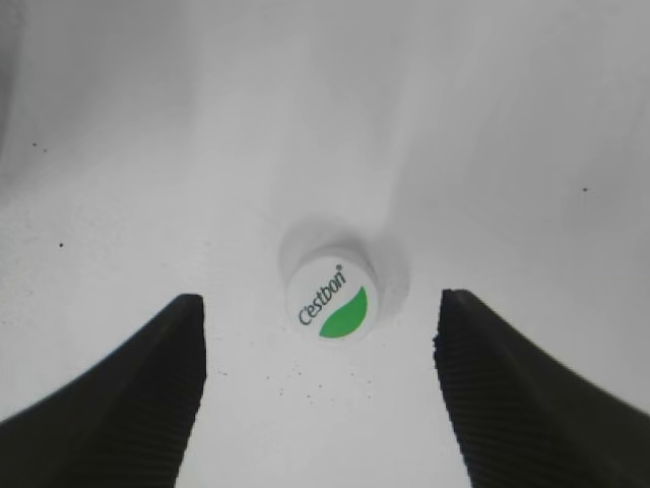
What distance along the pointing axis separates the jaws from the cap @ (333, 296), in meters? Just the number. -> 0.030
